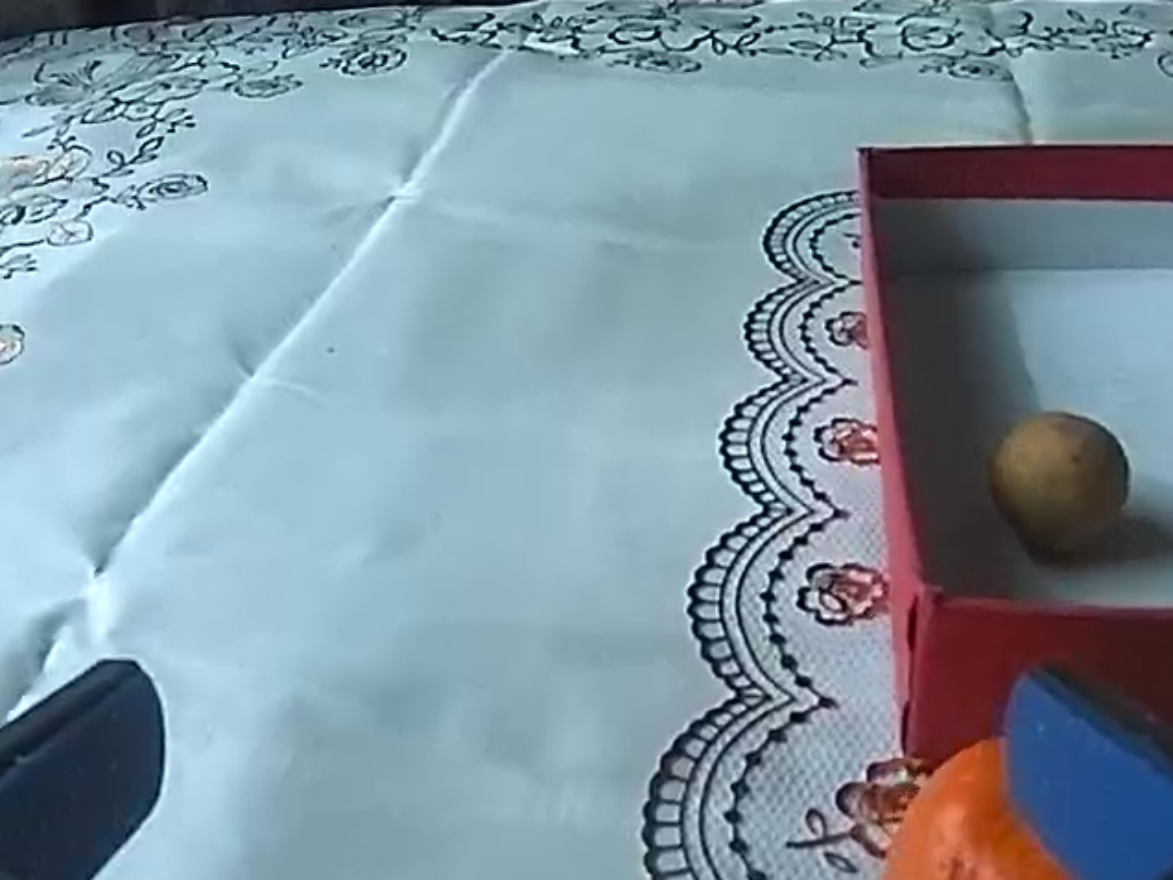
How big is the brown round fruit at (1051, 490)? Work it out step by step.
Real size ~ 2.6 cm
Opposite edges: (1012, 530), (1110, 432)
Size in the image = sqrt((1110 - 1012)**2 + (530 - 432)**2) = 139 px
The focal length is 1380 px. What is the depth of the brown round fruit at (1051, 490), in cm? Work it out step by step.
Distance = focal length * real size / size in the image = 1380 * 2.6 / 139 = 25.8 cm
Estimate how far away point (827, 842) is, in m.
0.198
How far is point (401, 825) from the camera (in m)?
0.205
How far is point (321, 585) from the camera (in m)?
0.259
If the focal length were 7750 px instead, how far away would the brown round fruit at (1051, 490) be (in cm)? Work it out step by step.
Distance = focal length * real size / size in the image = 7750 * 2.6 / 139 = 145.0 cm
